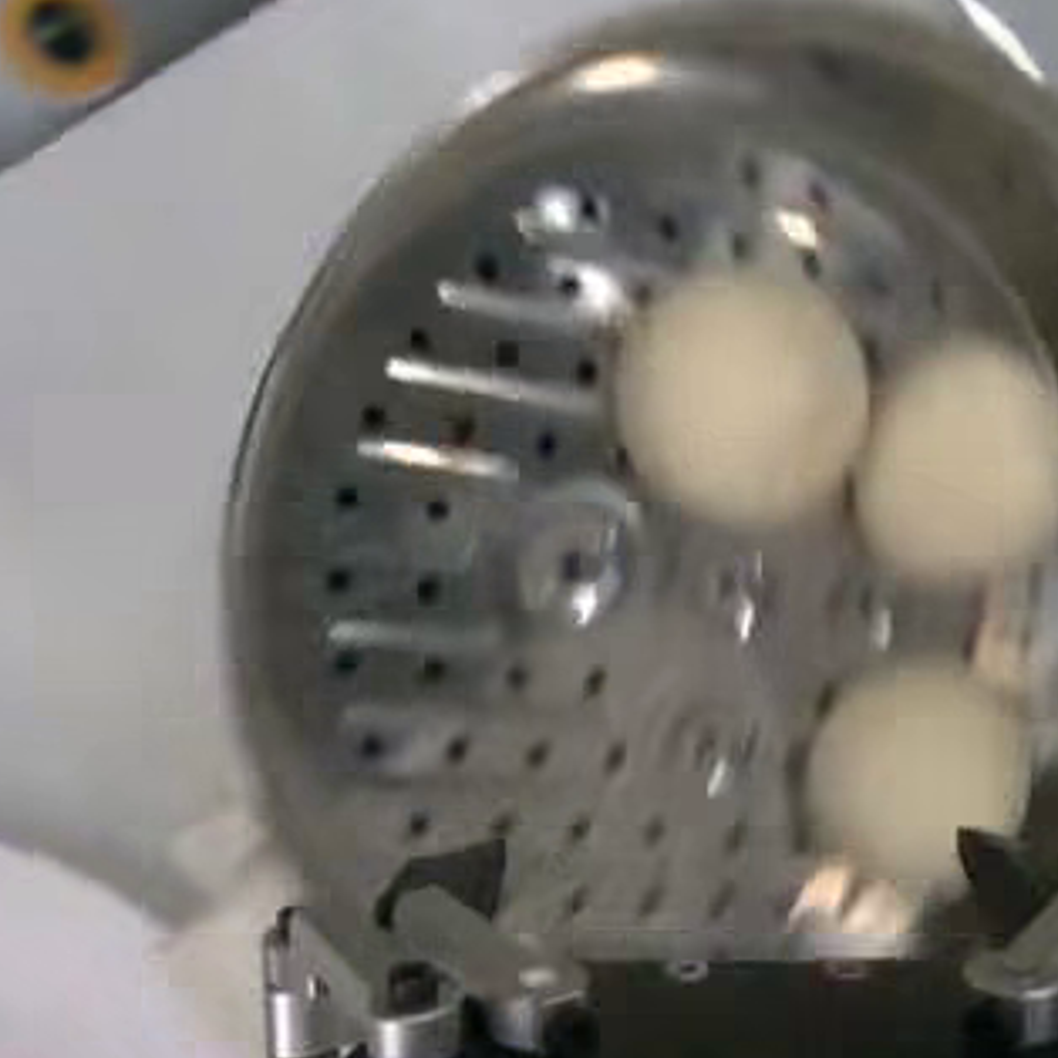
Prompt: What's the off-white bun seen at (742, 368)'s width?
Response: 2.8 inches

